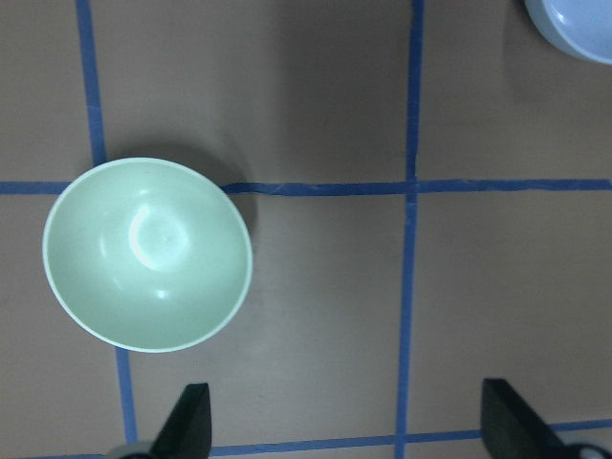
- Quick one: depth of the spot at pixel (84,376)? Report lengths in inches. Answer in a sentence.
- The camera sees the spot at pixel (84,376) at a depth of 14.5 in.
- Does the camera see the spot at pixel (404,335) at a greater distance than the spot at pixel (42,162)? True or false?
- True.
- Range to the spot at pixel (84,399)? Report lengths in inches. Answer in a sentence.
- The scene depth at the spot at pixel (84,399) is 14.7 in.
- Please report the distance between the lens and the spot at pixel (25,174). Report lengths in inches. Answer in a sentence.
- The spot at pixel (25,174) sits 12.9 in from the camera.
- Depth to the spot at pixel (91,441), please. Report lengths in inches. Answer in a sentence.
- The estimated depth of the spot at pixel (91,441) from the camera is 15.1 in.
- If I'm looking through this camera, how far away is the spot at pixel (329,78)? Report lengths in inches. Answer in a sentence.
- The distance between the camera and the spot at pixel (329,78) comes out to 13.2 in.
